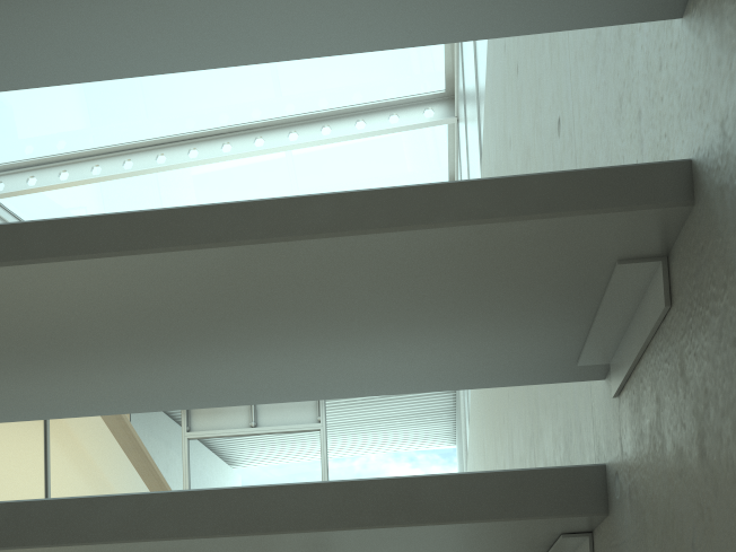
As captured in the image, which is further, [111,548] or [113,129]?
[113,129]

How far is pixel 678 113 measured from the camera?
0.90 metres

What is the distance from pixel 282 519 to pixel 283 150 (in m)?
8.13

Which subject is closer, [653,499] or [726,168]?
[726,168]

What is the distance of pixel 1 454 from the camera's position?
2.84 m

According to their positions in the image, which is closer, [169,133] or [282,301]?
[282,301]

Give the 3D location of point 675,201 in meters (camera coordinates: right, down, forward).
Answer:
(0.25, -0.06, 0.84)

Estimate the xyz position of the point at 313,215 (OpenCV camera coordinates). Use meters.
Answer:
(-0.05, -0.05, 0.87)

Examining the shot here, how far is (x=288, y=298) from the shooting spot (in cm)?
98

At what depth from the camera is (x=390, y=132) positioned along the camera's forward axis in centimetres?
923

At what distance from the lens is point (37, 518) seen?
4.32 feet

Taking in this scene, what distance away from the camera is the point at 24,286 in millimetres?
922

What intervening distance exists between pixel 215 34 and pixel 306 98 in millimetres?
8234

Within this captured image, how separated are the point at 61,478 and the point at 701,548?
2838 mm

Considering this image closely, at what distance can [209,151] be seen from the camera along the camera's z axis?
30.5 ft

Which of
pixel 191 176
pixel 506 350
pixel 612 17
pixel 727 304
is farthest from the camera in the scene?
pixel 191 176

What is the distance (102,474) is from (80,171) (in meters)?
6.13

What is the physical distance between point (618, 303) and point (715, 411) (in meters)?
0.27

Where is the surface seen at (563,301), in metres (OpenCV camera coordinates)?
(0.20, 0.03, 1.02)

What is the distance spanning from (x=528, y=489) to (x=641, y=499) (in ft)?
0.82

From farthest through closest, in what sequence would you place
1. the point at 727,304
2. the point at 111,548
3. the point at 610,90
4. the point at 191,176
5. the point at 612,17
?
the point at 191,176 > the point at 111,548 > the point at 610,90 > the point at 612,17 > the point at 727,304

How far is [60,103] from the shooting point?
8608 mm

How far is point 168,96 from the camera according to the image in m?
8.72
